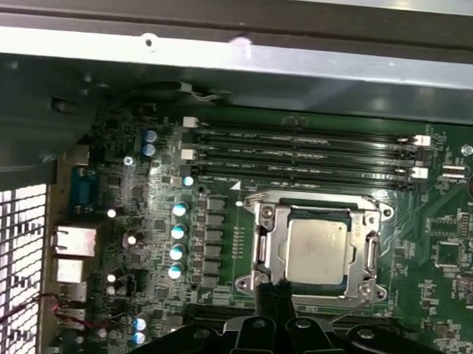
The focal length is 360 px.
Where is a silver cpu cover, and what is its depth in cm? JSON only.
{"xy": [327, 250], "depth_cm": 23.0}
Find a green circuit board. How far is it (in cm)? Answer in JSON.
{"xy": [445, 234], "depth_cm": 23.9}
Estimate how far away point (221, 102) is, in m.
0.227
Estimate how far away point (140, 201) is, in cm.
23.7
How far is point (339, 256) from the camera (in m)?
0.231
